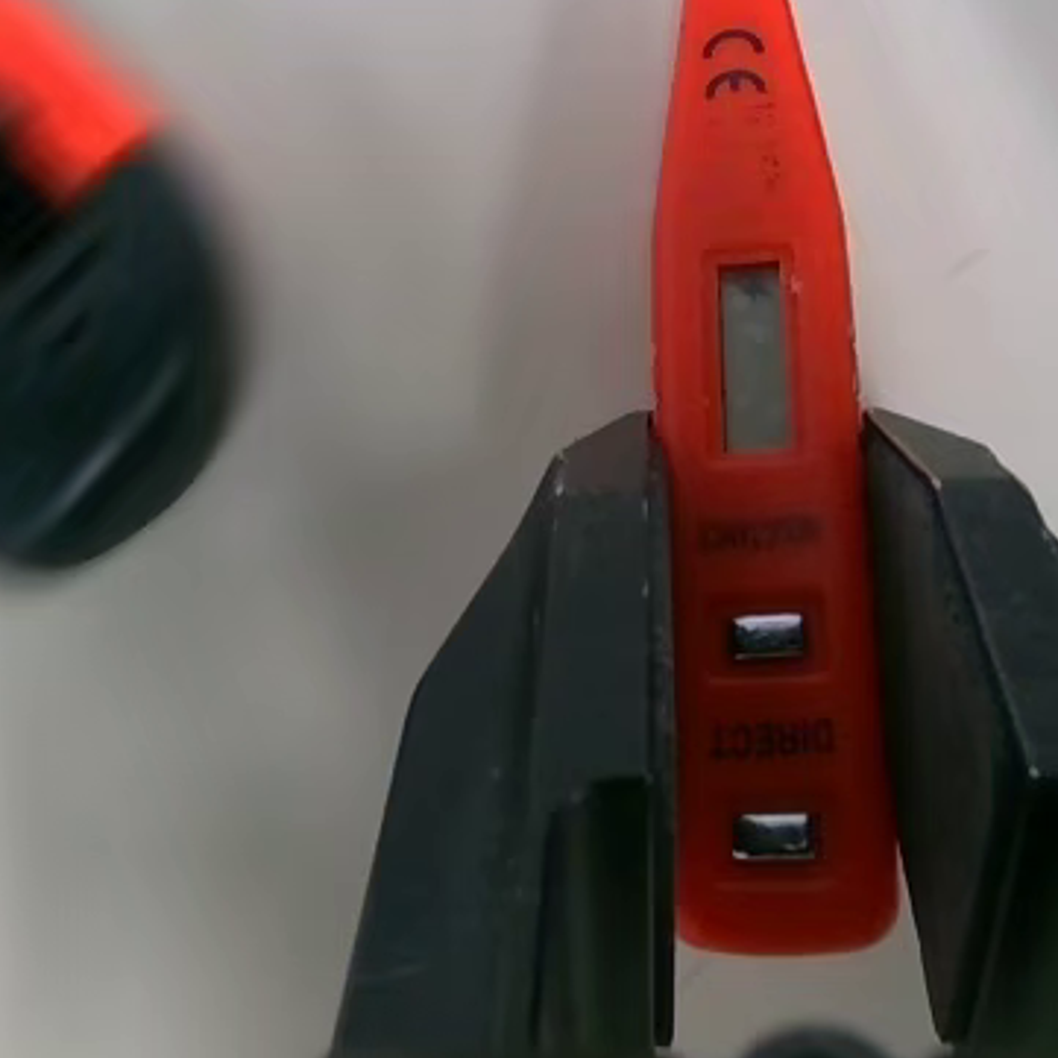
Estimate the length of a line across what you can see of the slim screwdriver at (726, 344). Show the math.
Real size ≈ 1.5 cm
Endpoints: (654, 348), (850, 339)
Apparent size = √((850 − 654)² + (348 − 339)²) = 196 px
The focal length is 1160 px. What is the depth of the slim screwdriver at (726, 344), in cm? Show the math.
Depth = focal length × real size / apparent size = 1160 × 1.5 / 196 = 8.9 cm
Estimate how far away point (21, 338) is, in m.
0.10
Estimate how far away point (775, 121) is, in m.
0.09
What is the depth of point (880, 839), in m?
0.08
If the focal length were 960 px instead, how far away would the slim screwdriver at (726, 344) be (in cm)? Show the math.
Depth = focal length × real size / apparent size = 960 × 1.5 / 196 = 7.3 cm
